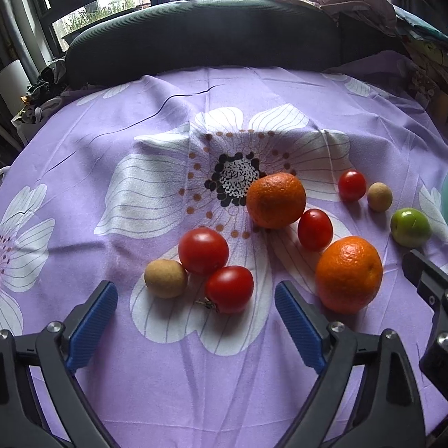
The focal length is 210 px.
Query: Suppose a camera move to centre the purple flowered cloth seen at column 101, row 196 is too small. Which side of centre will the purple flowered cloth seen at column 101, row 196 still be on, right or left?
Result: left
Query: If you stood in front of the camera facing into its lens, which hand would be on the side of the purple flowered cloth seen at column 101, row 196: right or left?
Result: right
